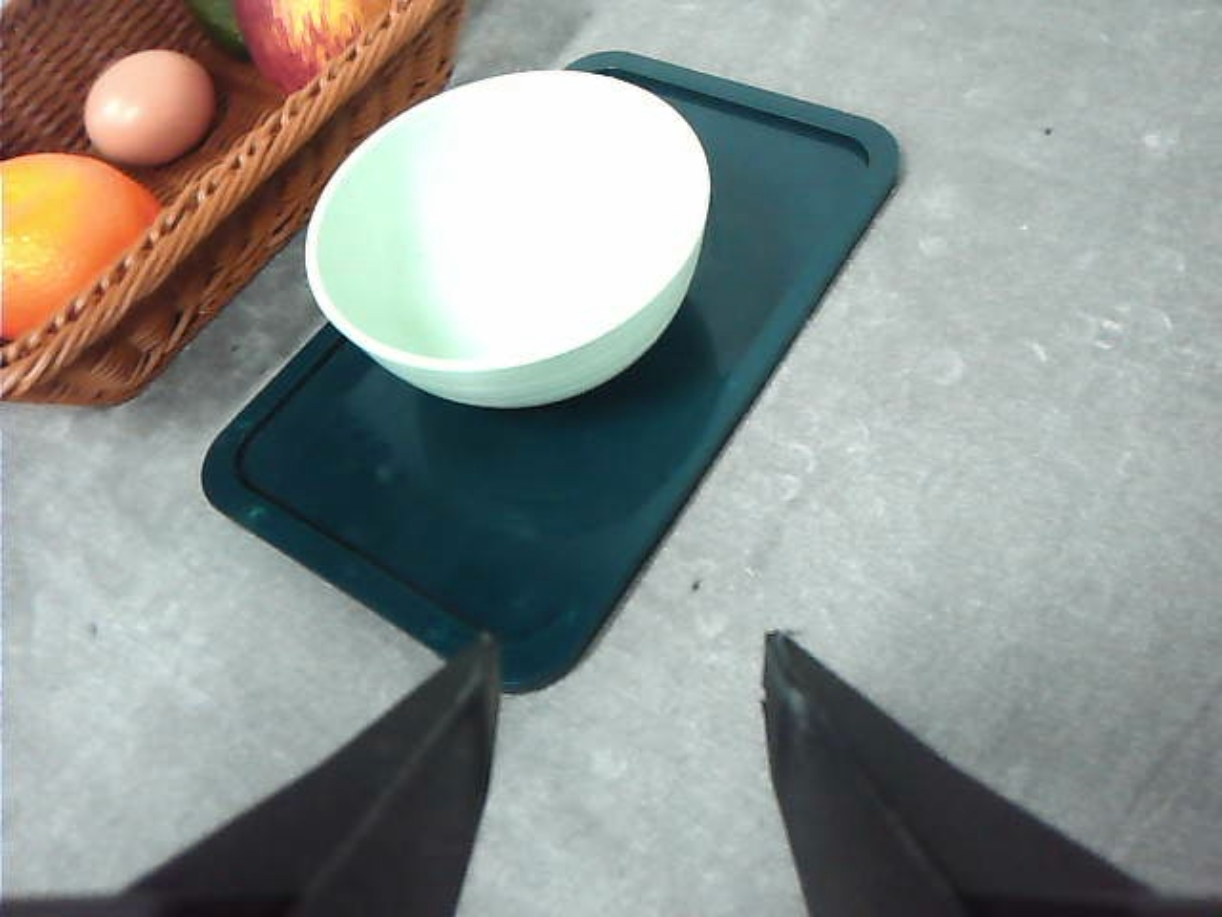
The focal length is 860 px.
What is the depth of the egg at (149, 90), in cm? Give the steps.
Actual size ≈ 4.9 cm
Edges: (149, 50), (149, 165)
Size in pixels = 165 − 50 = 115 px
Depth = focal length × actual size ÷ size in pixels = 860 × 4.9 ÷ 115 = 36.6 cm
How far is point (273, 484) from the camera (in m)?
0.309
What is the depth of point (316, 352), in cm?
33.6
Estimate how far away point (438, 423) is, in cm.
31.3
